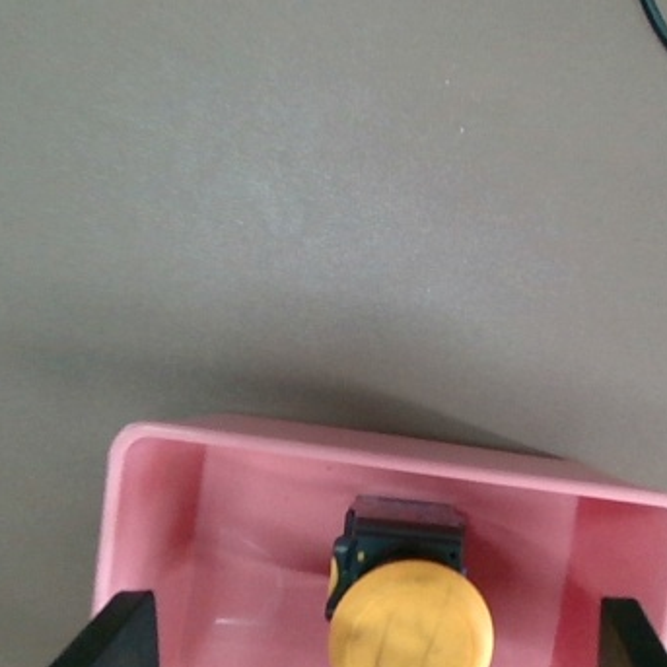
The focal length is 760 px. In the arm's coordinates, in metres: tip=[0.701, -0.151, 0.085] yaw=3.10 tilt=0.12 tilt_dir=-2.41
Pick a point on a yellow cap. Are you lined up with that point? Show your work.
Yellow cap: at (411, 644)
Going straight down, the gripper lands at: (383, 597)
Error right in the image ≈ 0.006 m
Error up in the image ≈ -0.011 m
Image right, in the arm's axes = (cos(yaw), sin(yaw)) = (cos(3.10), sin(3.10)) = (-0.999, 0.042)
Image up, in the arm's axes = (-sin(yaw), cos(yaw)) = (-0.042, -0.999)
Move = error right × image right + error up × image up = 0.006 × (-0.999, 0.042) + (-0.011) × (-0.042, -0.999) = (-0.006, 0.011) m
Goal = tip + move = (0.701, -0.151) + (-0.006, 0.011) = (0.695, -0.140) m
Distance to move = √((-0.006)² + 0.011²) = 0.013 m
Lined up (within 0.02 m)? 0.013 < 0.02, so yes
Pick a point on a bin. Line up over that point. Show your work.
Bin: at (391, 452)
Going straight down, the gripper lands at: (383, 597)
Error right in the image ≈ 0.004 m
Error up in the image ≈ 0.028 m
Image right, in the arm's axes = (cos(yaw), sin(yaw)) = (cos(3.10), sin(3.10)) = (-0.999, 0.042)
Image up, in the arm's axes = (-sin(yaw), cos(yaw)) = (-0.042, -0.999)
Move = error right × image right + error up × image up = 0.004 × (-0.999, 0.042) + 0.028 × (-0.042, -0.999) = (-0.005, -0.028) m
Goal = tip + move = (0.701, -0.151) + (-0.005, -0.028) = (0.696, -0.179) m
Distance to move = √((-0.005)² + (-0.028)²) = 0.028 m
Lined up to begin with (within 0.02 m)? 0.028 ≥ 0.02, so no
